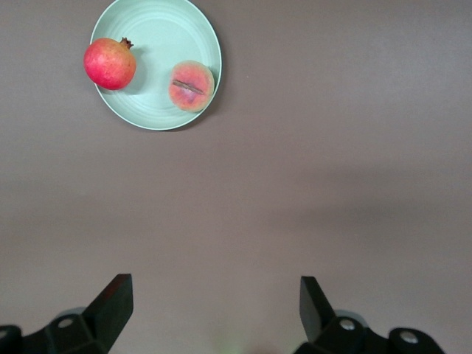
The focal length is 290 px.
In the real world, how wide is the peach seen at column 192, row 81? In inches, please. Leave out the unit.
2.7
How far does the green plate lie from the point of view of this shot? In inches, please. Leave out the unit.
19.5
